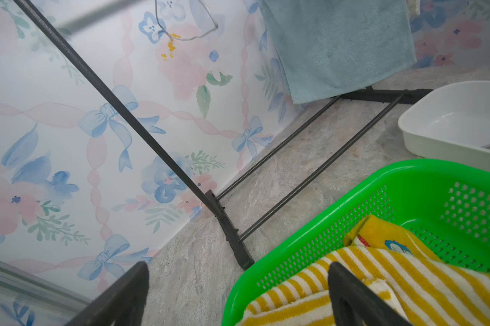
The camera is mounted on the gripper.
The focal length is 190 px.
Would the gripper have to move left to line up with the green plastic basket at <448, 200>?
=> no
Say the gripper slides left. Does it end up farther from the yellow-and-white striped towel at <444, 294>?
=> yes
Is advancing the gripper 8 cm too little to take its fingertips up to the green plastic basket at <448, 200>?
=> yes
Would the gripper's fingertips pass the yellow-and-white striped towel at <444, 294> on a forward move of 5.4 cm?
=> yes
Which way in the image, up or down, should the robot move the yellow-and-white striped towel at <444, 294> to put it at the green plastic basket at <448, 200>?
=> up
